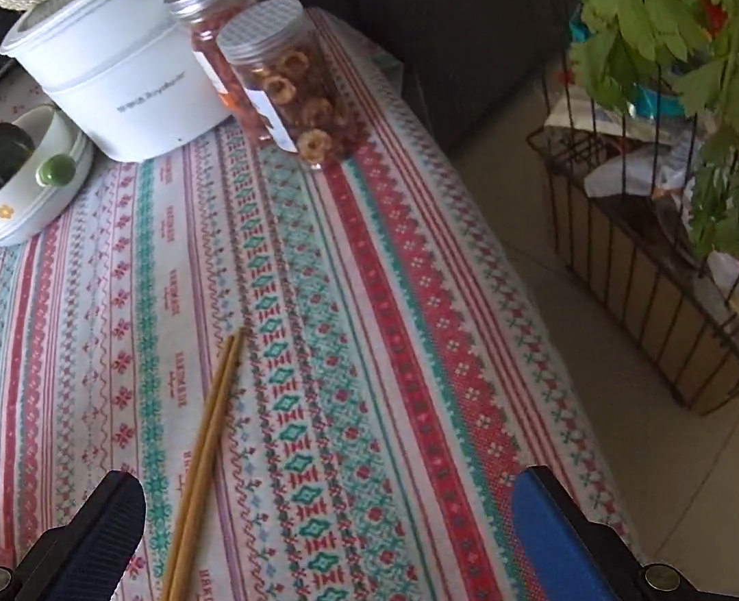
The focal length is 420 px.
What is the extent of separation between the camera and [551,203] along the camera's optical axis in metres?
0.504

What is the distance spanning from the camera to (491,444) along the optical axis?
8.79 inches

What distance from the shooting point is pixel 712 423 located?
46.1 cm

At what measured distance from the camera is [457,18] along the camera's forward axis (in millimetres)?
598

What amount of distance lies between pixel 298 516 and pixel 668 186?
308mm

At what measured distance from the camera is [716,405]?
1.282 ft

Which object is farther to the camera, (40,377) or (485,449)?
(40,377)

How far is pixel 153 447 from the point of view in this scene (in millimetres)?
282

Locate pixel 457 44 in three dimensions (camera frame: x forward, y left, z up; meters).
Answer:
(0.625, -0.124, 0.349)

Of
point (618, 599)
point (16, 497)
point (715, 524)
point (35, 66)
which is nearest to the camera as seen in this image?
point (618, 599)

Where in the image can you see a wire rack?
[670, 305]

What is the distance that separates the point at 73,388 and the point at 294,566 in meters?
0.224

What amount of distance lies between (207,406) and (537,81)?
776 mm

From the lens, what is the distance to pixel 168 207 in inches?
15.68

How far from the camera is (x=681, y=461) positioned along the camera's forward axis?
1.488 ft

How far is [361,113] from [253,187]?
4.13 inches

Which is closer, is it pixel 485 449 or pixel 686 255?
pixel 485 449

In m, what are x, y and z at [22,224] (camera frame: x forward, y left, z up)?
(0.414, 0.342, 0.081)
